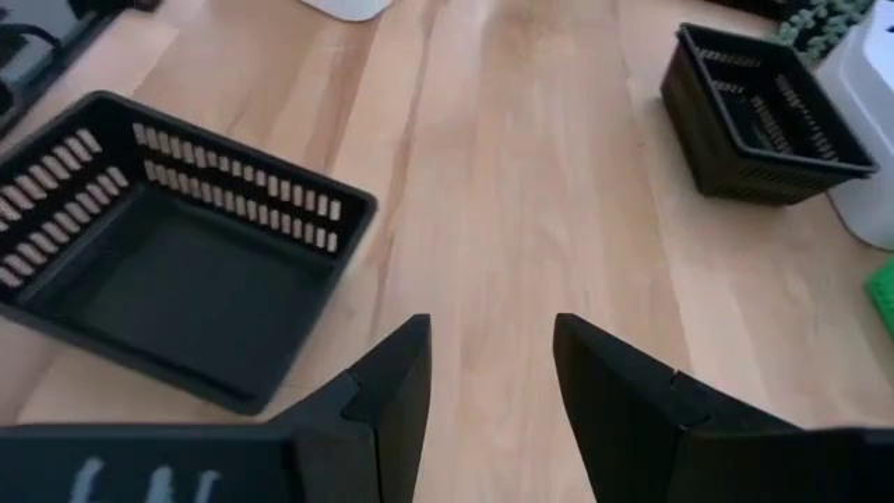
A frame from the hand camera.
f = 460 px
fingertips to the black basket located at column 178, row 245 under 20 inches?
yes
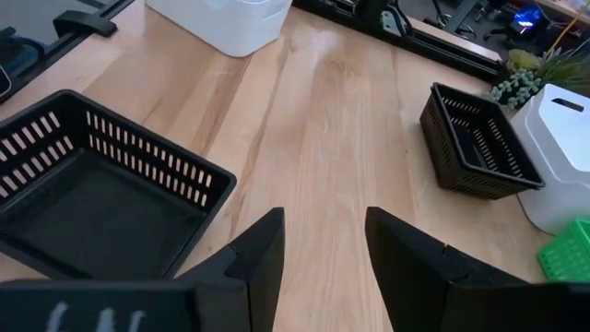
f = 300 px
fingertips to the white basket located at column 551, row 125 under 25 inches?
yes
